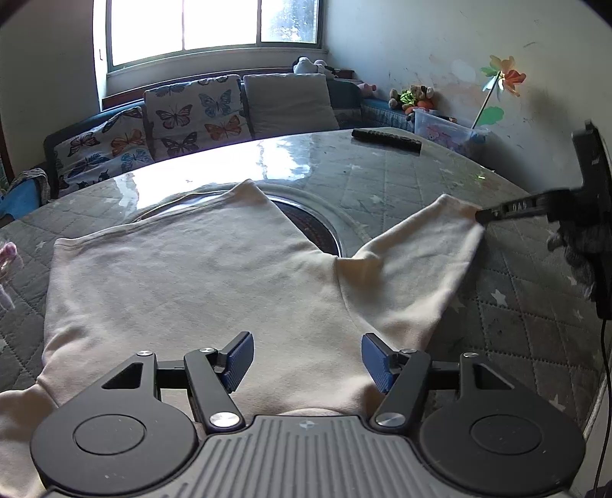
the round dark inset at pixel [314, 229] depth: 31.3 centimeters
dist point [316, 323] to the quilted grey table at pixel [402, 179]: 32.3 centimeters
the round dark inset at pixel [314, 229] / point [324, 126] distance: 174.4 centimeters
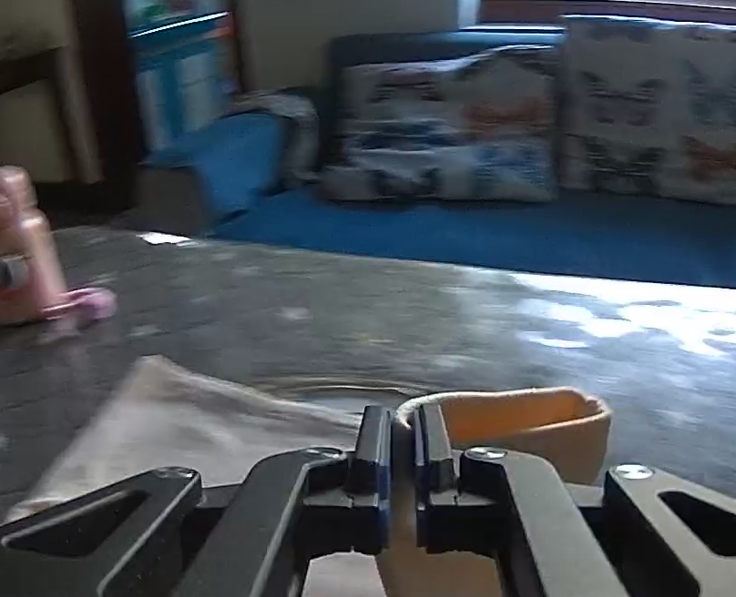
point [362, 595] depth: 33.7 centimeters
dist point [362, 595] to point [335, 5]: 204.2 centimeters
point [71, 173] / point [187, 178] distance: 159.7 centimeters
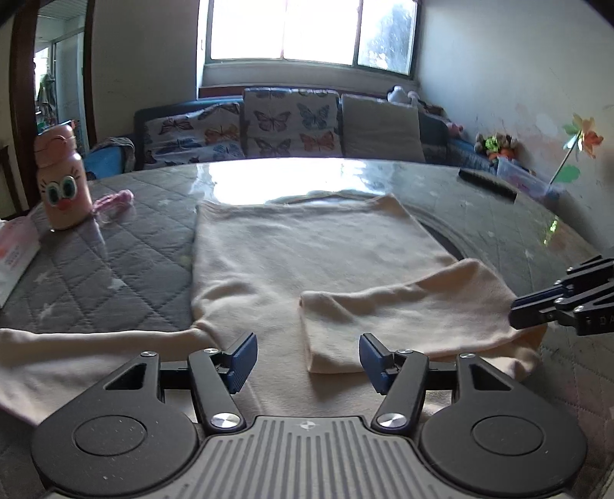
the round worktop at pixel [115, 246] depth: 28.2 centimeters
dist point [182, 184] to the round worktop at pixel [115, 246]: 19.1 centimeters
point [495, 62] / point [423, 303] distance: 239.7 centimeters
